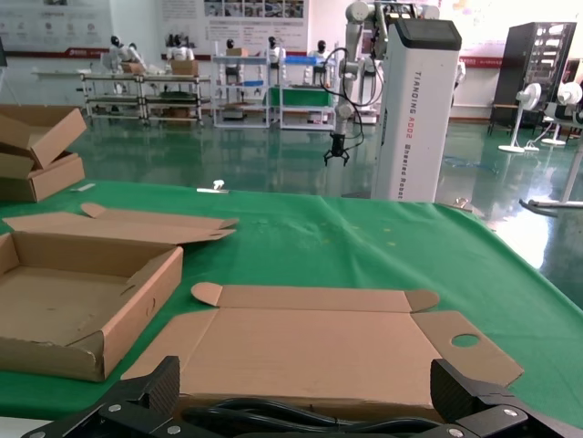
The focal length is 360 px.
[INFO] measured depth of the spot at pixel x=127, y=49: 18.3 ft
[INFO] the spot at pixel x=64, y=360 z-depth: 1.0 ft
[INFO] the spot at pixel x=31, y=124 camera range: 2.8 ft
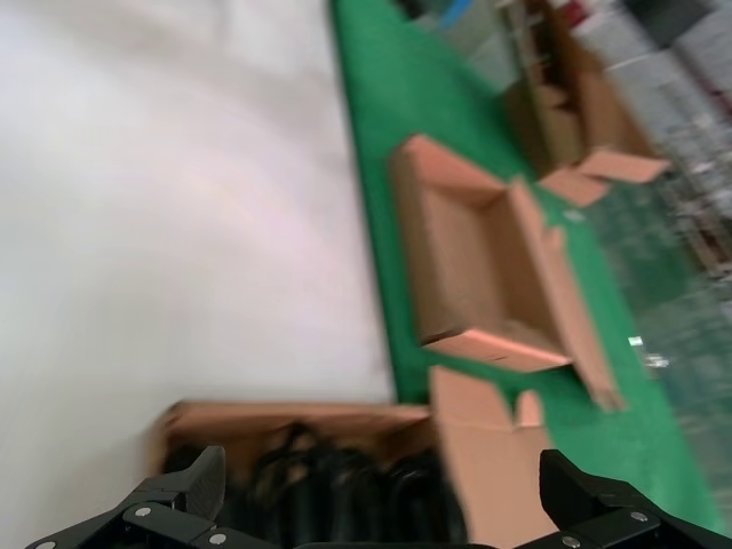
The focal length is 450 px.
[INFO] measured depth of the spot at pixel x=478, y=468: 1.1 ft
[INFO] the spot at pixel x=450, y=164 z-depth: 1.8 ft
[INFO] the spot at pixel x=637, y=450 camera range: 1.9 ft
